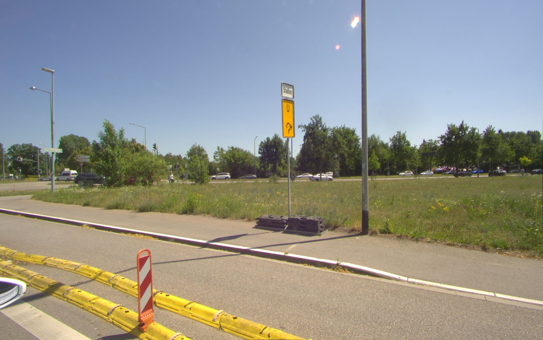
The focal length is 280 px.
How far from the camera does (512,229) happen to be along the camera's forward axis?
644cm

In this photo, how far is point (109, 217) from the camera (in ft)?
30.9

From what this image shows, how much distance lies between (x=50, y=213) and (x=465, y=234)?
1372cm

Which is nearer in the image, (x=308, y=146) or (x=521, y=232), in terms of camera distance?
(x=521, y=232)

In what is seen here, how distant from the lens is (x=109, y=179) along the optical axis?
78.0 feet

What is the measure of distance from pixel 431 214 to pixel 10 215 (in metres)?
15.5

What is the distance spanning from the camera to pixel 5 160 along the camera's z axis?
77.9 m

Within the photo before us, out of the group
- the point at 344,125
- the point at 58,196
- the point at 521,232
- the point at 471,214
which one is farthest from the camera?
the point at 344,125

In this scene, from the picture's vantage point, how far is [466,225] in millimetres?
6377

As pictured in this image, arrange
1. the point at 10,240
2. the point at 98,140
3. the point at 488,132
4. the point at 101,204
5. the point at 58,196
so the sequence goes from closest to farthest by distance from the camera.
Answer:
the point at 10,240 < the point at 101,204 < the point at 58,196 < the point at 98,140 < the point at 488,132

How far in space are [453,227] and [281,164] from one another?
72.9 metres

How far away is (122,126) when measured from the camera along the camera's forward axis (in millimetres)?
24545

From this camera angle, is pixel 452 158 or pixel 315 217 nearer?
pixel 315 217

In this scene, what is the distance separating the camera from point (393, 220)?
7.64 metres

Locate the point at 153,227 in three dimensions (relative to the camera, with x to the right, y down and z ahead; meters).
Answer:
(-3.32, 1.40, 7.78)

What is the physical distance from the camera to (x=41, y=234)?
754cm

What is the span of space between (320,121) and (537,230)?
139ft

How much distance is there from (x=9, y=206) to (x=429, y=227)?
17779 mm

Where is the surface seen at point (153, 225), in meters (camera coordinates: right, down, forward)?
(-3.39, 1.39, 7.96)

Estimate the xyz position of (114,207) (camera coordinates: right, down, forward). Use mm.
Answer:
(-6746, 1313, 11878)

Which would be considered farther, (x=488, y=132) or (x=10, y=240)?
(x=488, y=132)

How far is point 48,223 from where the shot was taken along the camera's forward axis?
29.9 ft

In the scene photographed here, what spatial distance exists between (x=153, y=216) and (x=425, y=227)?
27.0 ft
